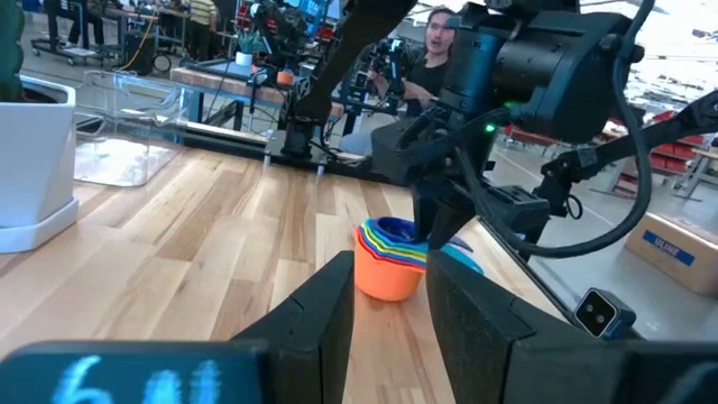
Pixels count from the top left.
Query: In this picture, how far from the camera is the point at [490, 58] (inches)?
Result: The distance from the camera to the point at [490, 58] is 10.7 in.
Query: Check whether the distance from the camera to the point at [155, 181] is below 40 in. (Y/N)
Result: Y
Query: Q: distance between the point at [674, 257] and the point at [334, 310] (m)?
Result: The point at [674, 257] and the point at [334, 310] sit about 4.064 m from each other.
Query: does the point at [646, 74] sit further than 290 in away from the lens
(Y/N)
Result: N
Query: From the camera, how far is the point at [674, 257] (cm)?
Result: In camera coordinates, the point at [674, 257] has a depth of 308.2 cm.
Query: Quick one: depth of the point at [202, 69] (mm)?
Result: In camera coordinates, the point at [202, 69] has a depth of 1795 mm.
